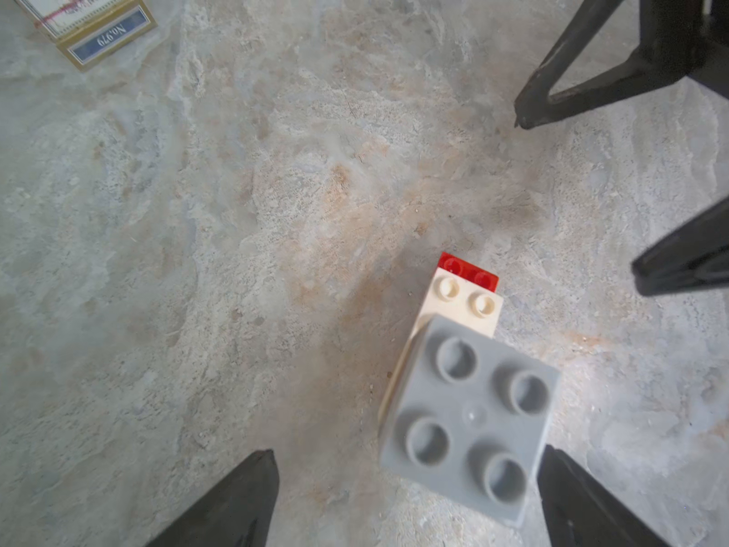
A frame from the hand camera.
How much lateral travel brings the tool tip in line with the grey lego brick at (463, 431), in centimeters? About 1.1cm right.
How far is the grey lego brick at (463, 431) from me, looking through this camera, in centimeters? It's about 6.1cm away.
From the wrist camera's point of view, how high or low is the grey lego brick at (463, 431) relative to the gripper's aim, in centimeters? You need 3.6cm up.
